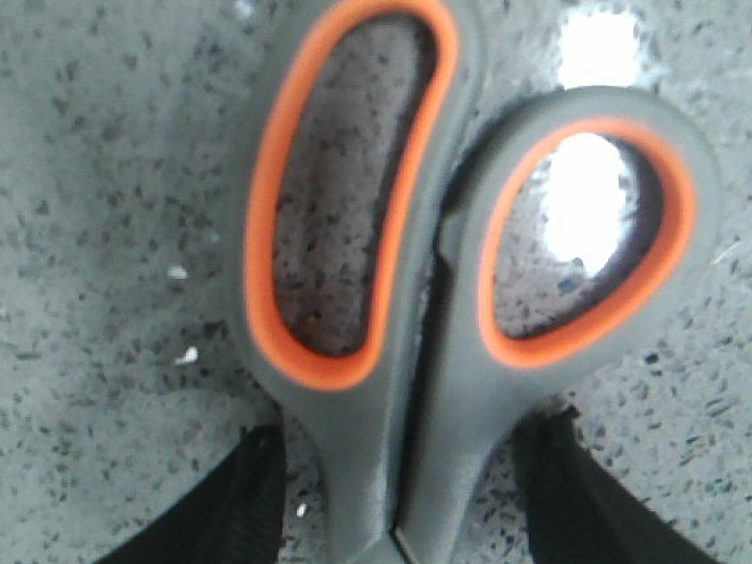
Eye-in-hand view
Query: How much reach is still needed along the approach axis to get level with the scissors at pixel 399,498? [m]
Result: 0.006
